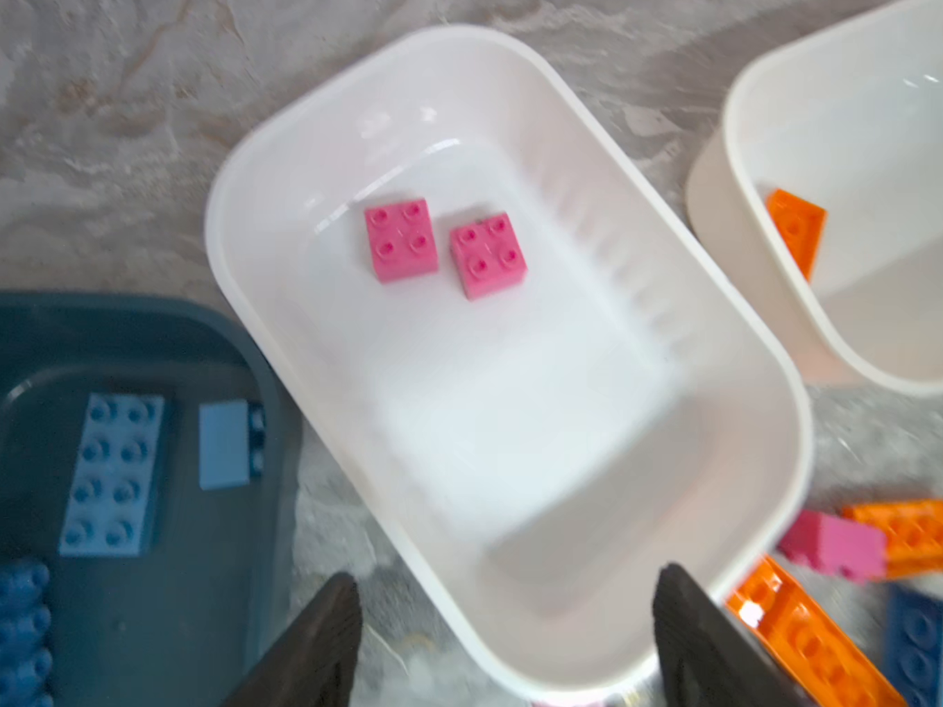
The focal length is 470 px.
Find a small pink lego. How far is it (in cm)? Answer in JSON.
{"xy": [402, 241], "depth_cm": 23.1}
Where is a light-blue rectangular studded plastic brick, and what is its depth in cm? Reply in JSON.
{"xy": [110, 501], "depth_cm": 20.3}
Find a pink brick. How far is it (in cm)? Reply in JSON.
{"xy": [832, 544], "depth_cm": 21.3}
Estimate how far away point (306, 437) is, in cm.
22.8
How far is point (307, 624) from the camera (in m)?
0.078
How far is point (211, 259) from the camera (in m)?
0.176
